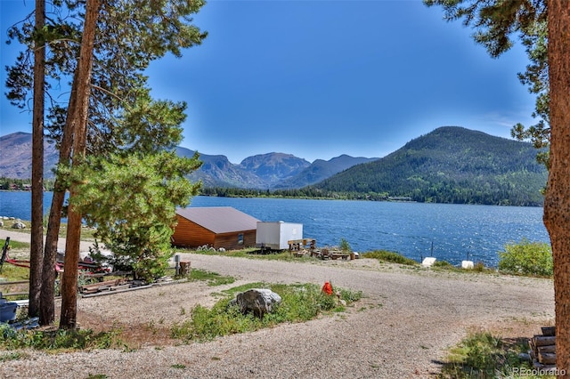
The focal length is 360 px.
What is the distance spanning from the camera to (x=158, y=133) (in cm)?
855

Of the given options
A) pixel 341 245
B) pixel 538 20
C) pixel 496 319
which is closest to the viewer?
pixel 538 20

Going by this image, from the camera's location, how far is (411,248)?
53.7 m

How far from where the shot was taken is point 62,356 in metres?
6.50

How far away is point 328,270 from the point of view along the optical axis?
20312 mm

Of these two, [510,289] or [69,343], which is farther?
[510,289]

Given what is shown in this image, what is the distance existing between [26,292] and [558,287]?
42.1ft

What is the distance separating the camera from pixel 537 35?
8.46 metres

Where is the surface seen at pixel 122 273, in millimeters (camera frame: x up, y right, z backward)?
(-3366, -6501, -14266)

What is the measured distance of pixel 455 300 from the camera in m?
13.8

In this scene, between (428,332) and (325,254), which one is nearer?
(428,332)

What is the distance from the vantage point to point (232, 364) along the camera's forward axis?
6723 mm

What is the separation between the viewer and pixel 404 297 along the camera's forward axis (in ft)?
45.5

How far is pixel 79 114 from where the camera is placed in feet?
26.0

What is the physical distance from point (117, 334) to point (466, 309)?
1112cm

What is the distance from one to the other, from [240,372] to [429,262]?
26.0 meters

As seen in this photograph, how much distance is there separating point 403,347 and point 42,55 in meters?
11.4

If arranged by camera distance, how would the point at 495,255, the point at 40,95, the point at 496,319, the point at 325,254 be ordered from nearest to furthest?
1. the point at 40,95
2. the point at 496,319
3. the point at 325,254
4. the point at 495,255

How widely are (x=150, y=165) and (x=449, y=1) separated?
7.11m

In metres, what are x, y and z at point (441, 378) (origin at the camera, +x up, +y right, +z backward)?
(-3.41, 2.81, -6.42)

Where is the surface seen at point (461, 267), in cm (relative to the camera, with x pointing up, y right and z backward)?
(-547, 1240, -2502)

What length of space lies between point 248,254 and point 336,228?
176 ft

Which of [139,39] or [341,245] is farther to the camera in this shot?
[341,245]
